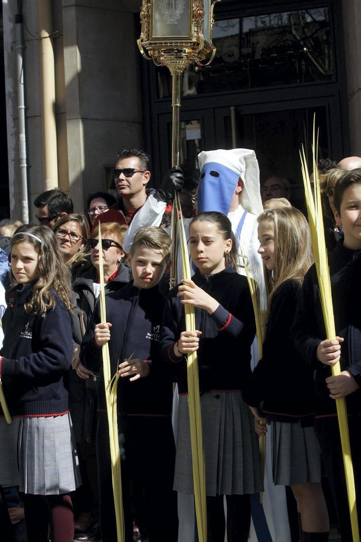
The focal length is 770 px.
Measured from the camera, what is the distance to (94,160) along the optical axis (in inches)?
289

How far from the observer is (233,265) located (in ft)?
13.0

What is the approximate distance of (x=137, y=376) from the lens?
3.77 m

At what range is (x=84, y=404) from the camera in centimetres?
464

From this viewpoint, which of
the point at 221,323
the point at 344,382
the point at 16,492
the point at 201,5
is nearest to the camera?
the point at 344,382

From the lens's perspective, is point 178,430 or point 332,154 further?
point 332,154

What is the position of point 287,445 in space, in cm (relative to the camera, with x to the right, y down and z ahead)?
(49, 81, 356)

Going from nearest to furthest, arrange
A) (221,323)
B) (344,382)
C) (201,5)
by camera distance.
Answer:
(344,382)
(221,323)
(201,5)

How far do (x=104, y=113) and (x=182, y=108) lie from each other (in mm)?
763

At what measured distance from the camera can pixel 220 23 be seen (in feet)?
24.5

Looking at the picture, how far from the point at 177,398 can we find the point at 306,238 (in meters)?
1.14

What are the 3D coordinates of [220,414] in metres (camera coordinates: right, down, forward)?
(0.19, 0.69, 3.68)

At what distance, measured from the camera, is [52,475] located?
12.7 feet

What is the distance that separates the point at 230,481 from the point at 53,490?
3.01 ft

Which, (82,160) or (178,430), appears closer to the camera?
(178,430)

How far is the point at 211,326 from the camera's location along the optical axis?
373cm

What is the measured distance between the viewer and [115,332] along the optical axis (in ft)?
13.0

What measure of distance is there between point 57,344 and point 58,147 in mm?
3910

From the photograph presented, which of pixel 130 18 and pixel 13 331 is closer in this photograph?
pixel 13 331

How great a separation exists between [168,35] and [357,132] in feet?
8.93

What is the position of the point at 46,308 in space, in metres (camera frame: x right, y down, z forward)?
(-0.69, 0.19, 3.97)

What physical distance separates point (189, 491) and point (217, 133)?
14.9ft

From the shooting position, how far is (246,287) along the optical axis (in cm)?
380
